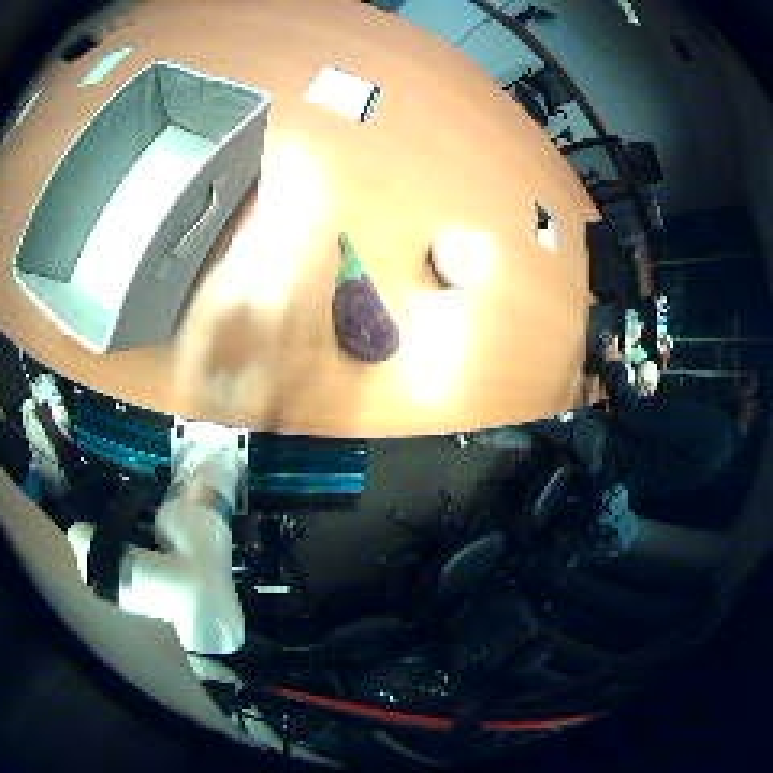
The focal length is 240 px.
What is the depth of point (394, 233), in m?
0.451
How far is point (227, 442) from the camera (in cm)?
32.4
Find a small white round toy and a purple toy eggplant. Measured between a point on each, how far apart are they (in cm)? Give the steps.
Small white round toy: pixel (462, 256), depth ≈ 45.7 cm
Purple toy eggplant: pixel (365, 310), depth ≈ 33.9 cm
Difference across the image ≈ 21.6 cm
Depth difference = 45.7 - 33.9 = 11.8 cm
Total distance = √(difference across the image² + depth difference²) = √(21.6² + 11.8²) = 24.6 cm
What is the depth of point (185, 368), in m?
0.286
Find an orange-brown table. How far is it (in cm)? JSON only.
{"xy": [375, 178], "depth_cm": 43.1}
